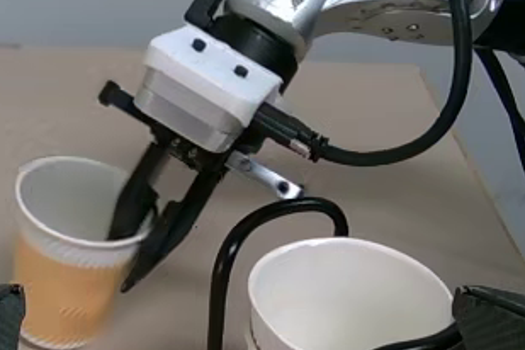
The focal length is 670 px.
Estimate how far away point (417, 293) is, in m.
0.253
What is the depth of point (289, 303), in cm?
26.9
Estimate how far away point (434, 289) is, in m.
0.248
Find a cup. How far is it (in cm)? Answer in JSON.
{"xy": [72, 270], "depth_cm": 32.4}
